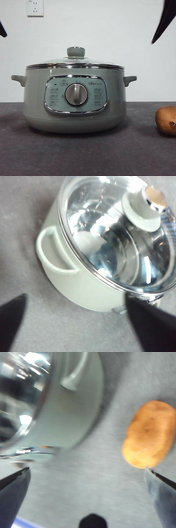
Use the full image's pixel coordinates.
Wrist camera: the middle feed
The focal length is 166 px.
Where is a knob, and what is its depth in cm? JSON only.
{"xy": [144, 206], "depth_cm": 21.2}
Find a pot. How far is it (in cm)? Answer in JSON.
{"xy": [76, 286], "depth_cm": 24.4}
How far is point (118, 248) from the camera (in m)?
0.386
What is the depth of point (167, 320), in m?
0.086
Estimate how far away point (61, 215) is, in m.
0.221
